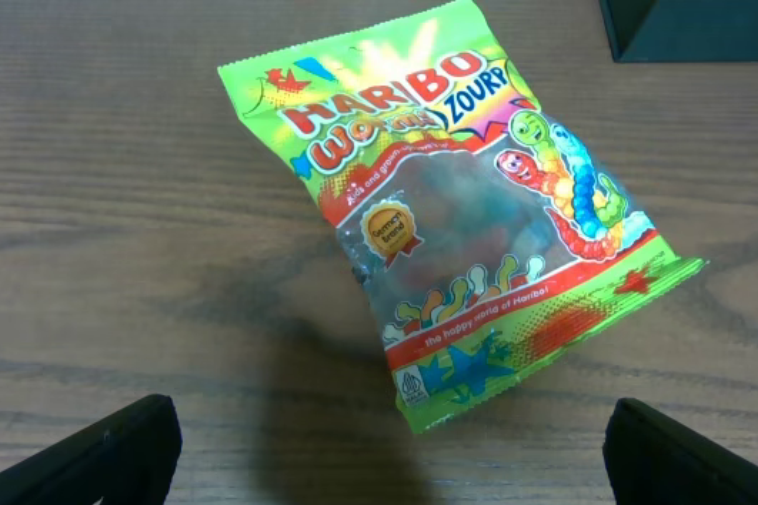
The gummy packet at (507, 250) is on the left or the right of the end effector?

Right.

Let me know the depth of the gummy packet at (507, 250). A rough figure will do.

18 cm.

